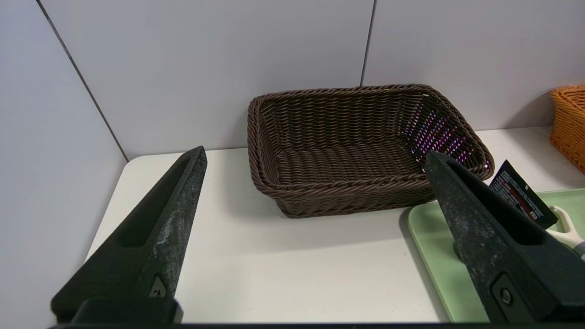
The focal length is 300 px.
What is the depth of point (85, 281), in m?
0.06
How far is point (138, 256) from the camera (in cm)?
7.0
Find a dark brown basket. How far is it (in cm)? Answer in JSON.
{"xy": [342, 140], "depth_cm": 50.6}
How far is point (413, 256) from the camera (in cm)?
37.3
